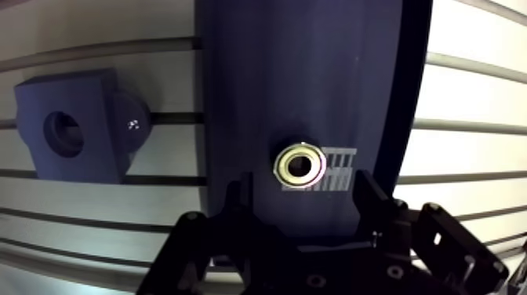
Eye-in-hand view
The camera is 0.184 m above the table.
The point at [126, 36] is 0.000 m above the table.
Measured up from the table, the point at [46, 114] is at 0.025 m.
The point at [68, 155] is 0.023 m above the table.
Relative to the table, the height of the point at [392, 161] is 0.023 m.
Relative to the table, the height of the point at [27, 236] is 0.000 m.
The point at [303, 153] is 0.016 m above the table.
